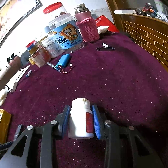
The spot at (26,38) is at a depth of 1.15m.
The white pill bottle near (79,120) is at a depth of 0.08m.
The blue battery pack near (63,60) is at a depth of 0.24m.
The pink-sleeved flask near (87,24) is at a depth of 0.24m.
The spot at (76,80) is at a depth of 0.18m.
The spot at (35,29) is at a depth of 1.08m.
